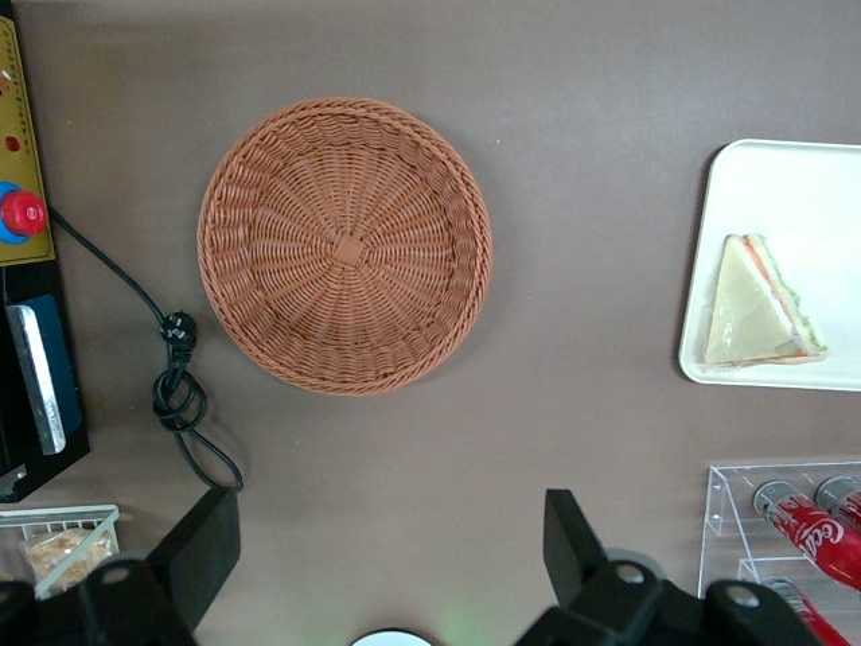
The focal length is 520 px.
Input: In gripper-forward terms, how far away is the round orange-brown wicker basket at pixel x=345, y=252 from the tips?
Output: about 16.2 in
Input: how much to move the arm left or right and up or down so it lines up with the round orange-brown wicker basket at pixel x=345, y=252
Output: left by 3.2 in and up by 2.7 in
